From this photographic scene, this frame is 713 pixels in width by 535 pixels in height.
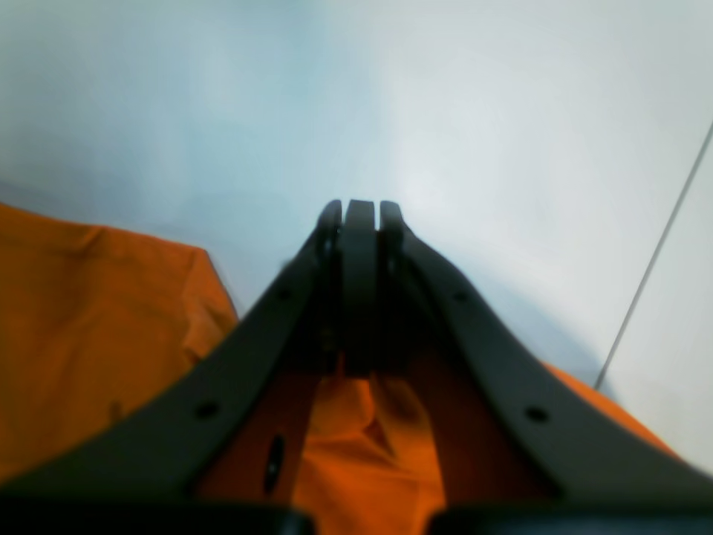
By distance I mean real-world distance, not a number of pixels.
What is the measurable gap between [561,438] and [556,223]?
0.116 m

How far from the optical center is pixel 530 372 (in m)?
0.063

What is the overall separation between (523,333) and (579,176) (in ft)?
0.204

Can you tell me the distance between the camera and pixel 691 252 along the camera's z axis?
147 mm

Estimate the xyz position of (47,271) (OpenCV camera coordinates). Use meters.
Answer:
(-0.120, 0.002, 0.162)

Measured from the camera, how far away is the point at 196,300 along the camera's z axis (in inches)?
6.23

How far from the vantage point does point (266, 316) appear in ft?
0.254

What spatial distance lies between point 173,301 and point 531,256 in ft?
0.451

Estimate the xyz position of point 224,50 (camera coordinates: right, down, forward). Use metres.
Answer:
(-0.049, -0.081, 0.154)

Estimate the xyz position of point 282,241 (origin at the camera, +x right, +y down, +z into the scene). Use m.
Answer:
(-0.028, -0.010, 0.157)

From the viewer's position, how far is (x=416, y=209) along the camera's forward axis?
0.152 metres

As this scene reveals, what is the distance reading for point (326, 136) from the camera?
6.04 inches

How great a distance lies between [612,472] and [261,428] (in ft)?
0.157

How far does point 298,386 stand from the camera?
0.081m

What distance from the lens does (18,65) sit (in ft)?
0.523

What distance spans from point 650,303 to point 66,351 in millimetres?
226

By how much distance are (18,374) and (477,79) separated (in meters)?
0.213

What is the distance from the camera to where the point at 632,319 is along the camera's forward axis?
150 mm
